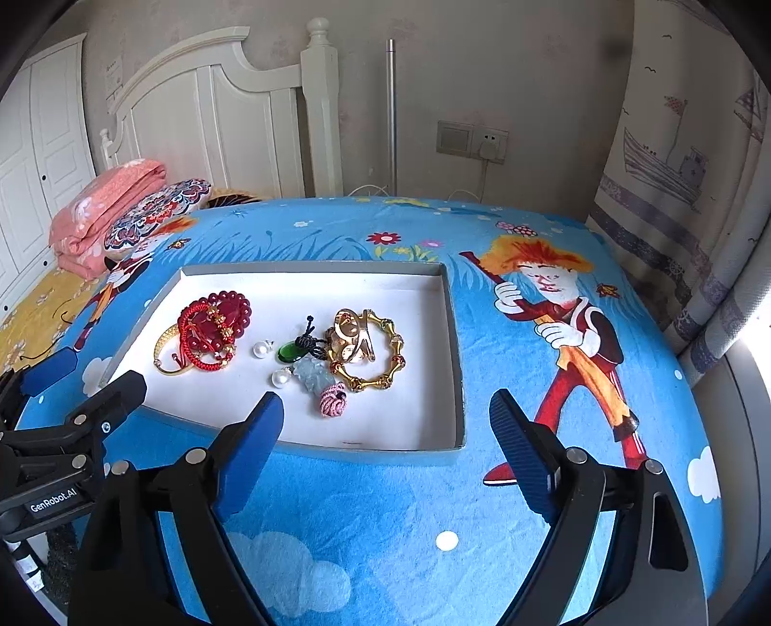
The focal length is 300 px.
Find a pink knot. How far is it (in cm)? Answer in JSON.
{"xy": [333, 401], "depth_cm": 18.3}
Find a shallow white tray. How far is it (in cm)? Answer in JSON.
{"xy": [449, 339], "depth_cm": 22.0}
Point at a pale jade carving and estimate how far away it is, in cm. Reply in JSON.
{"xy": [313, 373], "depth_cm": 20.3}
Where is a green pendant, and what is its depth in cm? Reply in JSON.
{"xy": [289, 354], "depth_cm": 22.3}
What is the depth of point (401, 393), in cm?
20.6
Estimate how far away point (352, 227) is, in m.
0.389
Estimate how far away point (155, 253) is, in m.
0.370
